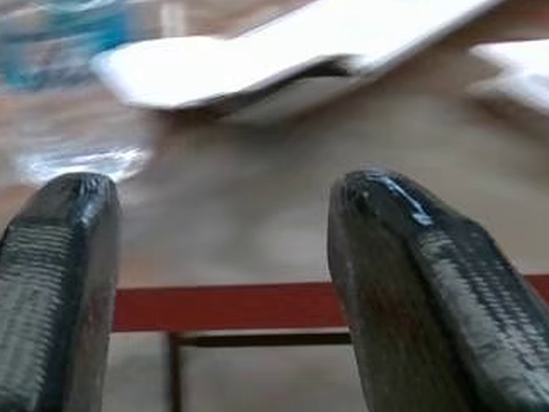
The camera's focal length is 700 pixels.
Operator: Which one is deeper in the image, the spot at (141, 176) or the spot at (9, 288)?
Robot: spot at (141, 176)
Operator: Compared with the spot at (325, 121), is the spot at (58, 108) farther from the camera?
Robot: No.
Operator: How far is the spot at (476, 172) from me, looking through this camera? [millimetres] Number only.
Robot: 253
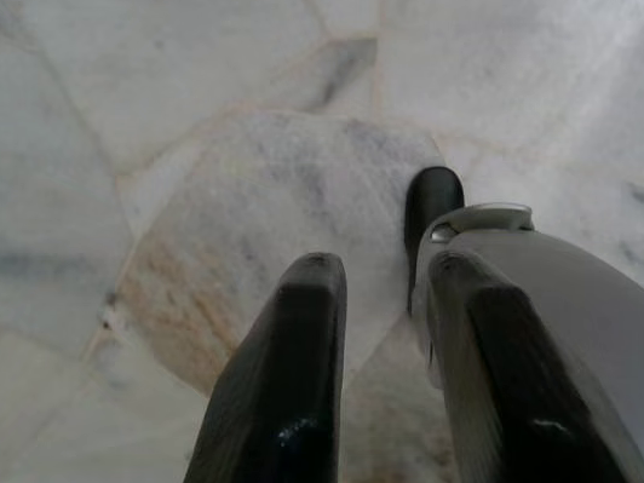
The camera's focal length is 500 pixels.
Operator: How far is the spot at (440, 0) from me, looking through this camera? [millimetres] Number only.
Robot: 589
